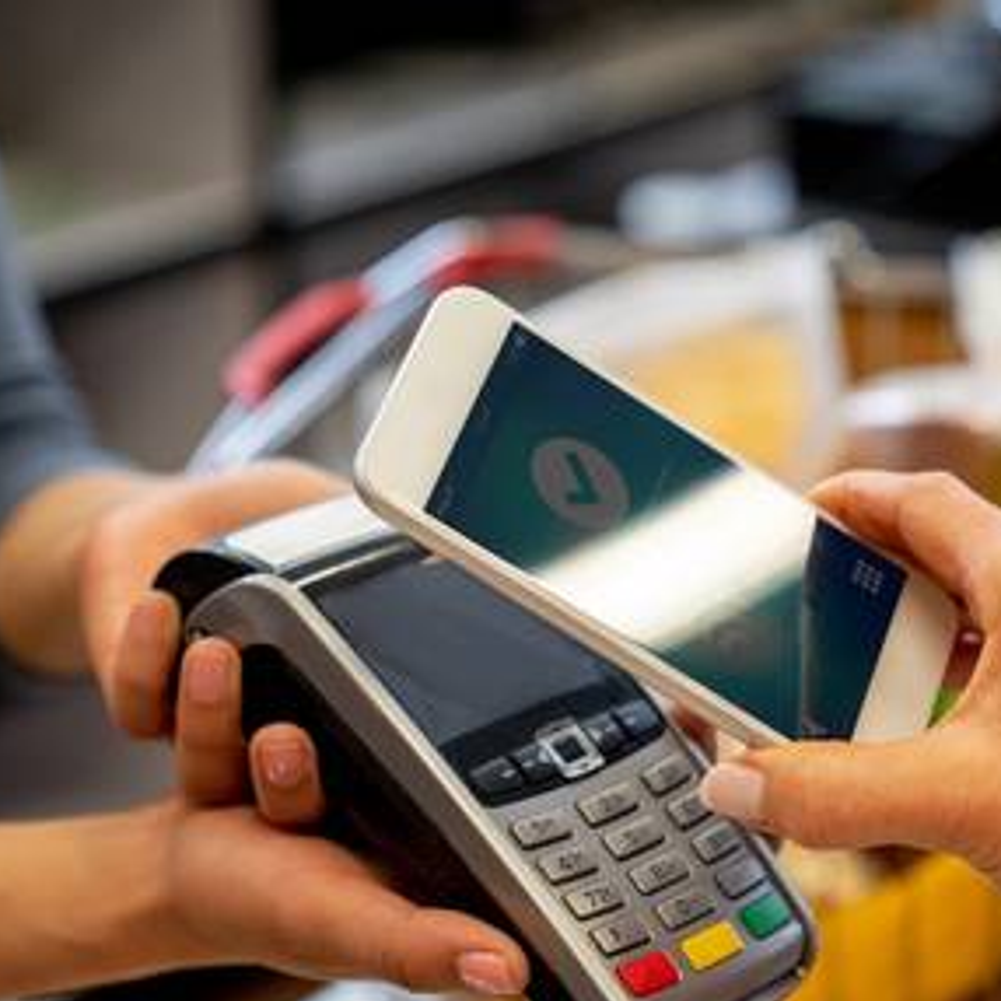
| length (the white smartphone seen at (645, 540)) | 13.6 cm. |
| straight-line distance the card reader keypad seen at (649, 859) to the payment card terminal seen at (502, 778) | 3.8 cm. |
